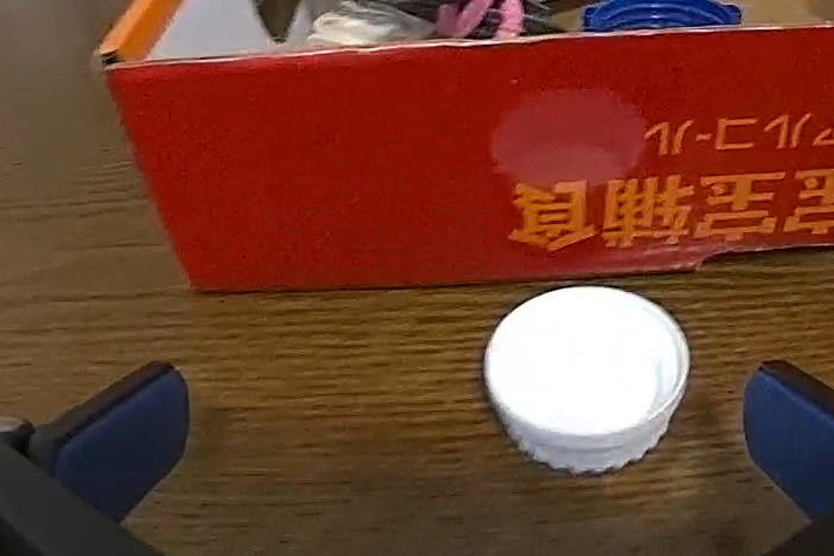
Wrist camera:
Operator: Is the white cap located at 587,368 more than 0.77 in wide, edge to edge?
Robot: yes
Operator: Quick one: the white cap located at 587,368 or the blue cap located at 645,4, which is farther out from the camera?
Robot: the blue cap
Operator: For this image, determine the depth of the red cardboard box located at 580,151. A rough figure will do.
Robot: 8 in
